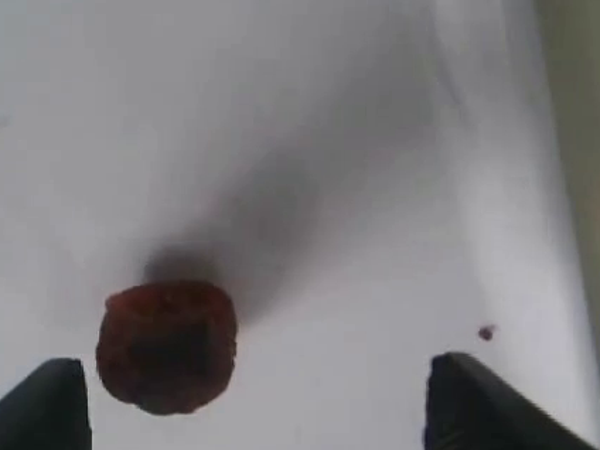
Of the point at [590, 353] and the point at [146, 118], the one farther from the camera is the point at [590, 353].
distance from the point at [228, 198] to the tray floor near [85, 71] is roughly 1.4 inches
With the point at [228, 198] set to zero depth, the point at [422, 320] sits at 1.2 inches.
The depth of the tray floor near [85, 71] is 4.5 inches.
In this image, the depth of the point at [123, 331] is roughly 4.8 inches.
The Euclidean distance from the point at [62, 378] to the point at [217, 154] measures 1.9 inches.
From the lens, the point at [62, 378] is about 4.1 inches away.
